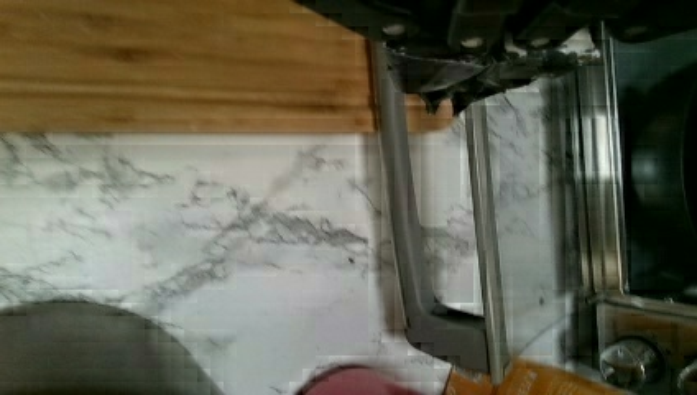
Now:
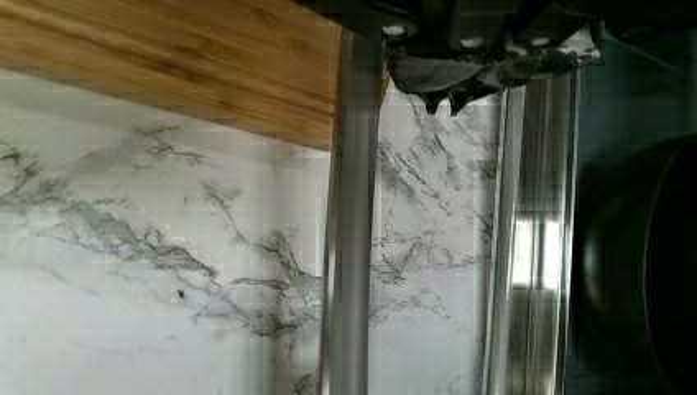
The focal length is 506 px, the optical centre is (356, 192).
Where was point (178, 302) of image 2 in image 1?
[350, 266]
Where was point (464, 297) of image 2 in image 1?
[543, 218]
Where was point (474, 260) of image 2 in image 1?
[545, 187]
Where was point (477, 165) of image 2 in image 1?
[538, 112]
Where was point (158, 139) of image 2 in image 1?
[314, 156]
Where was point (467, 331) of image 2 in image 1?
[549, 243]
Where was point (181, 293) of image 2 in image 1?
[351, 260]
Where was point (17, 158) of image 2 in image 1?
[235, 194]
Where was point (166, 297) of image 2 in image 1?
[342, 264]
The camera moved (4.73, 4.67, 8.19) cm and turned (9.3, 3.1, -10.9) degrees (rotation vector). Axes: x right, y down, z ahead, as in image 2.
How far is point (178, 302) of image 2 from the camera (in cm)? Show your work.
Same point in image 1: (350, 266)
Lens distortion: small
Without the rotation = (350, 266) rotated by (-9.3, -3.1, 10.9) degrees = (299, 347)
Shift in x = 299 - 178 = 121 px
Pixels from centre = 299 - 356 = -57 px
Depth = (focal length * move right - pixels from centre * move ahead) / shift = (506 * 4.73 - (-57) * 8.19) / 121 = (2393.38 - (-466.83)) / 121 = 2860.21 / 121 = 23.6 cm
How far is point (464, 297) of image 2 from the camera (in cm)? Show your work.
Same point in image 1: (543, 218)
Lens distortion: small
Without the rotation = (543, 218) rotated by (-9.3, -3.1, 10.9) degrees = (501, 333)
Shift in x = 501 - 464 = 37 px
Pixels from centre = 501 - 356 = 145 px
Depth = (focal length * move right - pixels from centre * move ahead) / shift = (506 * 4.73 - 145 * 8.19) / 37 = (2393.38 - 1187.55) / 37 = 1205.83 / 37 = 32.6 cm
